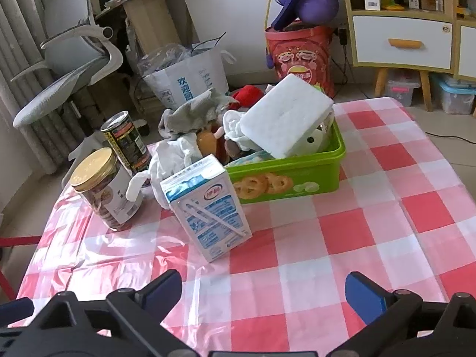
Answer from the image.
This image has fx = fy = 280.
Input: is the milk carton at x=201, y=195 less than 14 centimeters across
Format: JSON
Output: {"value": true}
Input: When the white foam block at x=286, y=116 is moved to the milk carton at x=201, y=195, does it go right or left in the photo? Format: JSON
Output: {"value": "left"}
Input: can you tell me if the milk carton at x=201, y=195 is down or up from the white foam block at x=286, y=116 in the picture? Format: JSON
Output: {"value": "down"}
